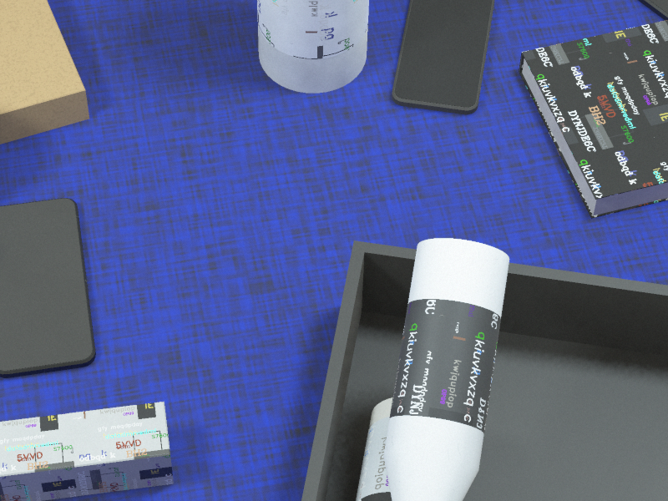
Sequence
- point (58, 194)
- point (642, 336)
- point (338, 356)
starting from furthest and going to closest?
point (58, 194), point (642, 336), point (338, 356)

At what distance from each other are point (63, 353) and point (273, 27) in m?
0.310

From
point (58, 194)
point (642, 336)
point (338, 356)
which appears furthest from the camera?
point (58, 194)

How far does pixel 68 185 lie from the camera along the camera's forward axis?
1.370 meters

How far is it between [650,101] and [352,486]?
0.407 metres

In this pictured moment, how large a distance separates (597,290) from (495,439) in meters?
0.125

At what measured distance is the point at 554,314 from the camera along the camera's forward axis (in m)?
1.263

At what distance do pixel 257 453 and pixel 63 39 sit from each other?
1.286 ft

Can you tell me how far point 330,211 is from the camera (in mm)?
1358

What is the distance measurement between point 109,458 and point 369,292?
0.745ft

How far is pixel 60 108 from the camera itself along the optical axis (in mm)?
1387

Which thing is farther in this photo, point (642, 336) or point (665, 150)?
point (665, 150)

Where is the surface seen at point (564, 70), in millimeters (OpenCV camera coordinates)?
(182, -143, 1416)

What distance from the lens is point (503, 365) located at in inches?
50.15

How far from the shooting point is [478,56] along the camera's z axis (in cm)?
144.5

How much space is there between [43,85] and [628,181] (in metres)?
0.455

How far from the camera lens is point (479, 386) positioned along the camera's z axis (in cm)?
110.7

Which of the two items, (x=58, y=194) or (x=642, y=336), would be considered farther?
(x=58, y=194)

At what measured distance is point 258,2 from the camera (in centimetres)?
139.4

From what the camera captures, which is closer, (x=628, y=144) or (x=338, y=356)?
(x=338, y=356)

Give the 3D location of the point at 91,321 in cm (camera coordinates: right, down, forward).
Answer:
(-17.5, 5.1, 128.7)

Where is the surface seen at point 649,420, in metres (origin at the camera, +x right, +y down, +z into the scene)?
(0.220, 0.119, 1.248)

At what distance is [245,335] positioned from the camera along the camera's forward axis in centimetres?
129.0
